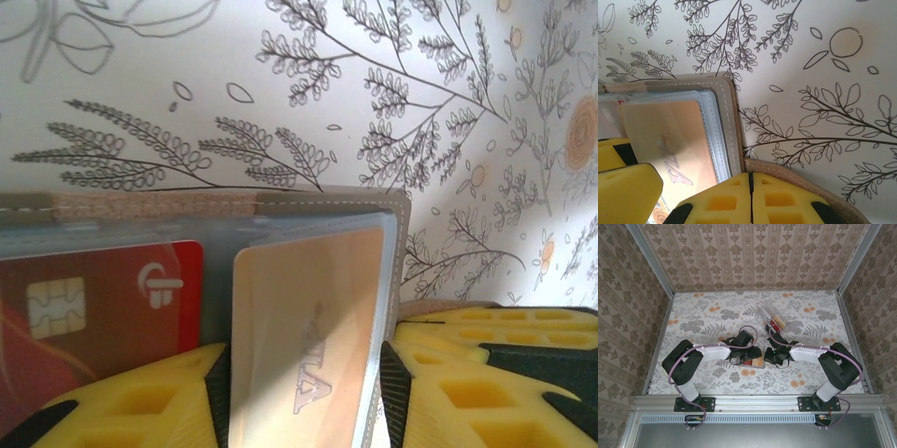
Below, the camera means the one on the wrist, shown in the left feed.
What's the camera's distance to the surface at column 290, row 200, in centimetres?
Approx. 9.9 centimetres.
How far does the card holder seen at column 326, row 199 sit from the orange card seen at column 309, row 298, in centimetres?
Approx. 3.0 centimetres.
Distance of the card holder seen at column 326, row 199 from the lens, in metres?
Approx. 0.106 metres.
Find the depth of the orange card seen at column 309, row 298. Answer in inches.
Approx. 3.7 inches.
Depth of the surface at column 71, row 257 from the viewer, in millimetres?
Approx. 62 millimetres.
